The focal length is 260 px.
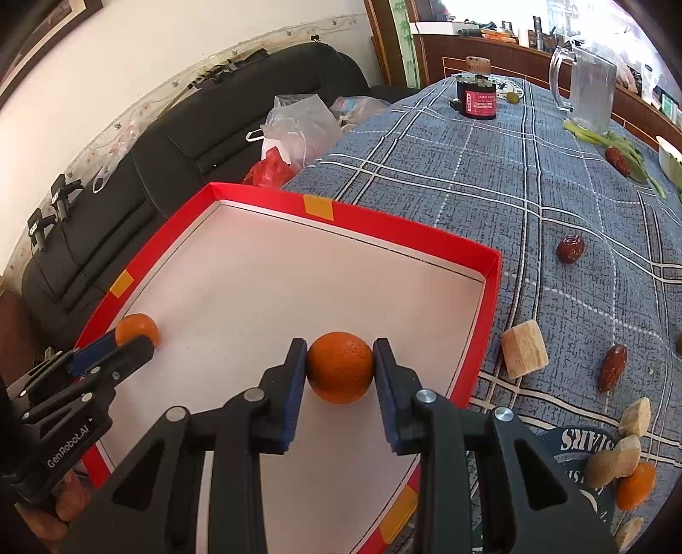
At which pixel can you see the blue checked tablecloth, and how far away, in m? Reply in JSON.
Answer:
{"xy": [448, 179], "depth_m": 0.208}

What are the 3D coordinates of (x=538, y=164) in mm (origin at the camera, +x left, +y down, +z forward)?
(-211, -123, 195)

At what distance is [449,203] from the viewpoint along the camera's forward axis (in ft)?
0.63

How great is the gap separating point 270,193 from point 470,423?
0.20 meters

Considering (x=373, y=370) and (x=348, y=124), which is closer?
(x=373, y=370)

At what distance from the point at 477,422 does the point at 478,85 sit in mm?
368

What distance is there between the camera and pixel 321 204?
0.586 ft

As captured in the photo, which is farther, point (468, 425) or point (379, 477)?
point (379, 477)

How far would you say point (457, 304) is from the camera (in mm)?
141

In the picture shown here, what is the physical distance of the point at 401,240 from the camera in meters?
0.16

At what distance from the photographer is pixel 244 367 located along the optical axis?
0.14 m

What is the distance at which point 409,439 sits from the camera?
2.54 inches

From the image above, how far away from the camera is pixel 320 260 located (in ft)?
0.58

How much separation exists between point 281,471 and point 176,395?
0.279 feet

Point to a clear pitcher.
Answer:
(590, 88)

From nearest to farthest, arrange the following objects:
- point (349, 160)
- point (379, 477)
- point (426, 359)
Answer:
1. point (379, 477)
2. point (426, 359)
3. point (349, 160)

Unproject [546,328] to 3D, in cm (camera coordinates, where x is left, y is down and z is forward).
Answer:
(-12.4, 2.8, 11.8)

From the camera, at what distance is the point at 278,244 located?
19.5cm

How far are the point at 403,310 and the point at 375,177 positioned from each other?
5.53 inches

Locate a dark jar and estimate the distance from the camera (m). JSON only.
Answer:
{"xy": [476, 97], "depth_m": 0.245}
